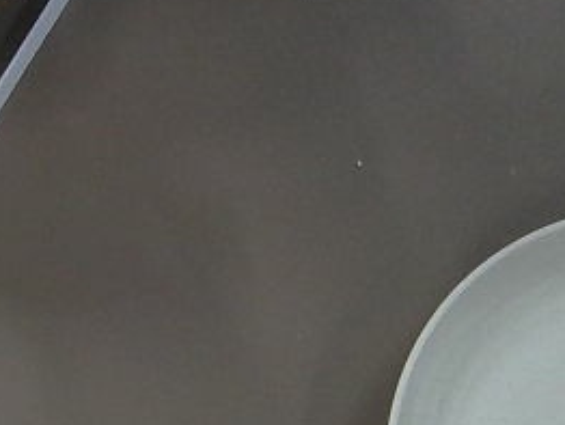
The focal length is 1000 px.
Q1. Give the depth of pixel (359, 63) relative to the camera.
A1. Roughly 0.431 metres.

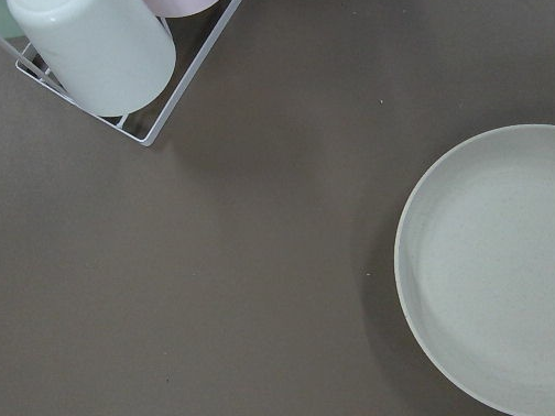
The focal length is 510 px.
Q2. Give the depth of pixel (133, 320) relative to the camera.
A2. Roughly 0.386 metres.

